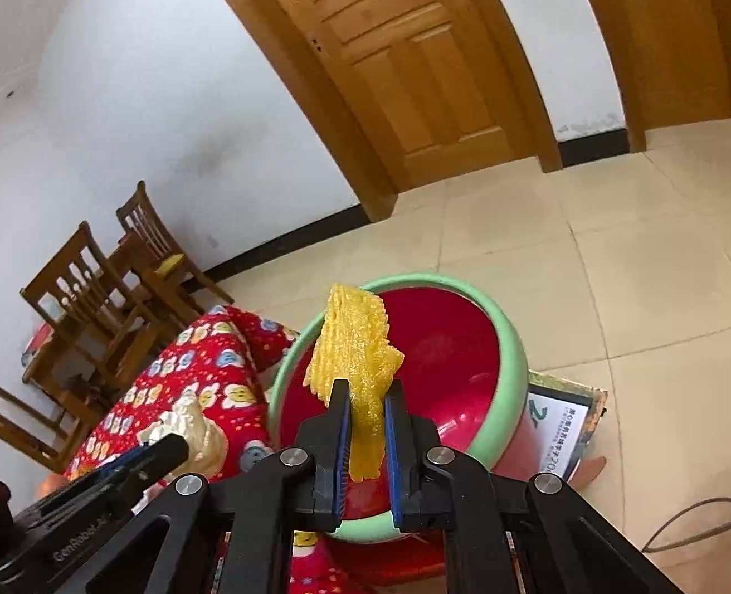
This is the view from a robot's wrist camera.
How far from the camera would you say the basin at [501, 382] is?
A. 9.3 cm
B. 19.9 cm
B.
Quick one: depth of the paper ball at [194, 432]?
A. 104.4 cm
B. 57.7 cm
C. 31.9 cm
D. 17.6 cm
D.
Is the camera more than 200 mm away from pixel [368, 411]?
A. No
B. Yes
A.
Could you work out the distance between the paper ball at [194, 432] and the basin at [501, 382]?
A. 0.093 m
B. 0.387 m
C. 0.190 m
C.
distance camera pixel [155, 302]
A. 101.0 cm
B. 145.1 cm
B.
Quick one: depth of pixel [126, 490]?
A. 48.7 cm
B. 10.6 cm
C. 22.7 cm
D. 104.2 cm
B.
